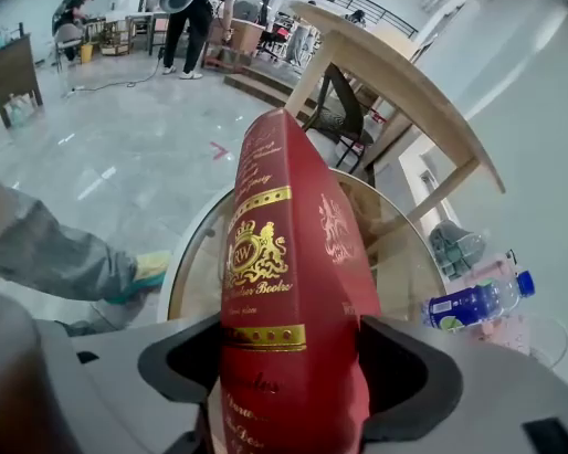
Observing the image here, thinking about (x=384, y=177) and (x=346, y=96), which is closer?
(x=346, y=96)

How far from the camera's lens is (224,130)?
1090mm

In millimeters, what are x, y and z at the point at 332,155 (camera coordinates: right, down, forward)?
(445, -677, 1482)

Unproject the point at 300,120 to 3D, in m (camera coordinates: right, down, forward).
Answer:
(0.168, -1.165, 1.679)

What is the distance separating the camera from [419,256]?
39.1 centimetres

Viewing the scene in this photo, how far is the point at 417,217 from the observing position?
552mm

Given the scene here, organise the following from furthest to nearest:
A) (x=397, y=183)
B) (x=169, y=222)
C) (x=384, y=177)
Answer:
1. (x=384, y=177)
2. (x=397, y=183)
3. (x=169, y=222)

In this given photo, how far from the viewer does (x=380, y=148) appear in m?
1.366

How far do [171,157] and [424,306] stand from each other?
1178 millimetres

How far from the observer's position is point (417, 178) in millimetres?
1018

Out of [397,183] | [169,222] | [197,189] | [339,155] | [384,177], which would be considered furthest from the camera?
[339,155]

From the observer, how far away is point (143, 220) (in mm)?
579

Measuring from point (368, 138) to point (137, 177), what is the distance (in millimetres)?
1287

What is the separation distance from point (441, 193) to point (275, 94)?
1916 mm

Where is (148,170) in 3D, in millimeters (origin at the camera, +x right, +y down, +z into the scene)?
(-686, -293, 708)

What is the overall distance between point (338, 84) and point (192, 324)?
0.978m

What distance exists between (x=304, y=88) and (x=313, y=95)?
184.1 cm

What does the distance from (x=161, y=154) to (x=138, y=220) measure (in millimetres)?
445

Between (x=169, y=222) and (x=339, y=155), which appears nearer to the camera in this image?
(x=169, y=222)

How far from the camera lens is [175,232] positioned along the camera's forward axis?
2.007 ft

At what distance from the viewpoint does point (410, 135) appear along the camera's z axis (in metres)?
1.091

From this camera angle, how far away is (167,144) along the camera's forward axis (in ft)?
2.762

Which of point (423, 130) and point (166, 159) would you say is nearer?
point (423, 130)
